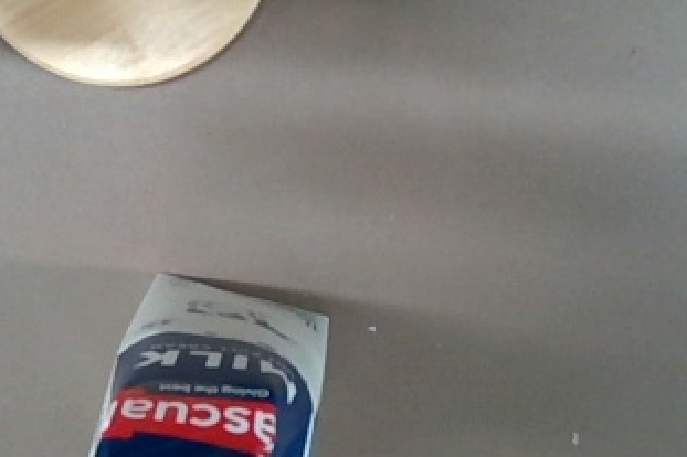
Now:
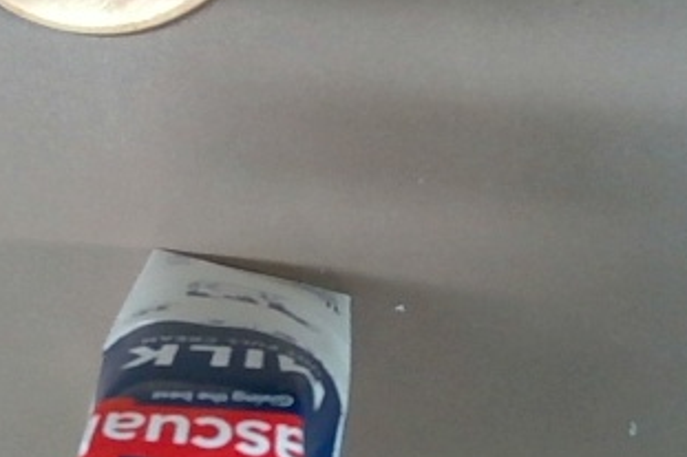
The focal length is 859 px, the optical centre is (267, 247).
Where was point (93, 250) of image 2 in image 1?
[105, 273]
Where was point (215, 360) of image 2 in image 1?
[209, 363]
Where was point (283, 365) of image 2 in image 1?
[264, 368]
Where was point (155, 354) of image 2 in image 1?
[161, 357]
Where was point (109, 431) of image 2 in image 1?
[126, 412]
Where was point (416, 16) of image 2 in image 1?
[388, 76]
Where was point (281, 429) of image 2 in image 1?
[259, 414]
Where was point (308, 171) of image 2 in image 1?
[293, 207]
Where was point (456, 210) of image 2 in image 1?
[421, 244]
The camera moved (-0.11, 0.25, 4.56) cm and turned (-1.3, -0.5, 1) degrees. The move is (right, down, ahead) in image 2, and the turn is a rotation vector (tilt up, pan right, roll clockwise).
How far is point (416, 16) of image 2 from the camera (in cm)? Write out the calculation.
Same point in image 1: (388, 76)
Lens distortion: small
Without the rotation = (388, 76) rotated by (1.3, 0.5, -1) degrees = (393, 53)
Shift in y = 53 - 16 = 37 px
Pixels from centre = 53 - 247 = -194 px
Depth = (focal length · move down - pixels from centre · move ahead) / shift = (859 · 0.25 - (-194) · 4.56) / 37 = (214.75 - (-884.64)) / 37 = 1099.39 / 37 = 29.7 cm
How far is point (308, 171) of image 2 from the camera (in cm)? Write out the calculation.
Same point in image 1: (293, 207)
Lens distortion: small
Without the rotation = (293, 207) rotated by (1.3, 0.5, -1) degrees = (300, 187)
Shift in y = 187 - 171 = 16 px
Pixels from centre = 187 - 247 = -60 px
Depth = (focal length · move down - pixels from centre · move ahead) / shift = (859 · 0.25 - (-60) · 4.56) / 16 = (214.75 - (-273.6)) / 16 = 488.35 / 16 = 30.5 cm
